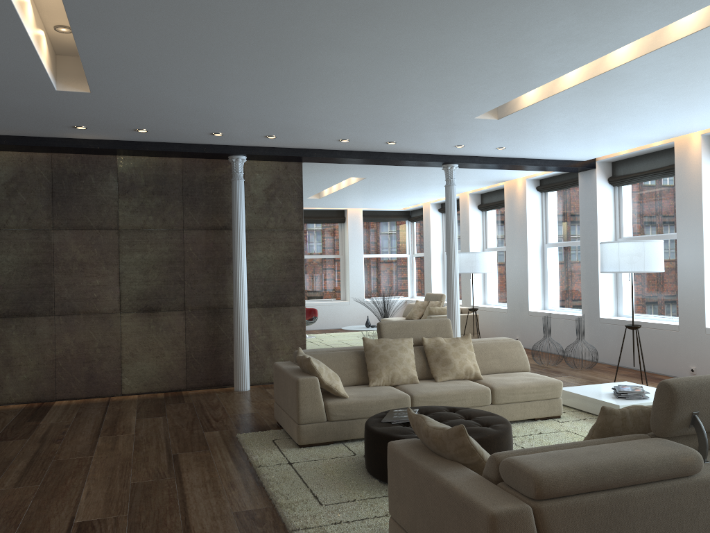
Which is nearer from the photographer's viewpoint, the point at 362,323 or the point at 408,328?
the point at 408,328

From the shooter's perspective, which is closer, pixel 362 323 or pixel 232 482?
pixel 232 482

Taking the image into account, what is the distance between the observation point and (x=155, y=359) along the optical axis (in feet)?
24.7

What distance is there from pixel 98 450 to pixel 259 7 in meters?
3.76

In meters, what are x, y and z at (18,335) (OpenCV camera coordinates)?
(-3.86, 0.79, 7.06)

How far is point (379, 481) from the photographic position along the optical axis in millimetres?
4172

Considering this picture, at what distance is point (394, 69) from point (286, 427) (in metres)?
3.11

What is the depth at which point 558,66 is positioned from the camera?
4774 mm

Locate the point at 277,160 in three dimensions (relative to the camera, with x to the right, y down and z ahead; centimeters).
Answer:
(-100, -137, 796)

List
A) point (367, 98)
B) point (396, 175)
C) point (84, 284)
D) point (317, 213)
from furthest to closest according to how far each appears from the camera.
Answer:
point (317, 213) → point (396, 175) → point (84, 284) → point (367, 98)

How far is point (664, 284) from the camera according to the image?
840cm

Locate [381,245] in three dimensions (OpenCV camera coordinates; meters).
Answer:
(0.68, -0.56, 16.15)

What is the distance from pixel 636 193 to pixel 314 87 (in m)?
5.79

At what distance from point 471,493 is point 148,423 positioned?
4.45 meters

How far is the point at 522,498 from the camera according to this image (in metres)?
2.31

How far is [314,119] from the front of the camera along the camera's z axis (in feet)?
20.5

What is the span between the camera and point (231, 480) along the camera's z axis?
431cm

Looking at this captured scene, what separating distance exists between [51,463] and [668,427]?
4356 mm

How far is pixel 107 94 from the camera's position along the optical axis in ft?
17.2

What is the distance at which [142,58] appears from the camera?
4.39m

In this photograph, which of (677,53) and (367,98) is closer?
(677,53)

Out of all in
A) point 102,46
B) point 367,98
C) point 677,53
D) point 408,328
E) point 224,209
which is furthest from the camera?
point 224,209

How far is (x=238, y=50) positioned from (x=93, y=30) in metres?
0.92
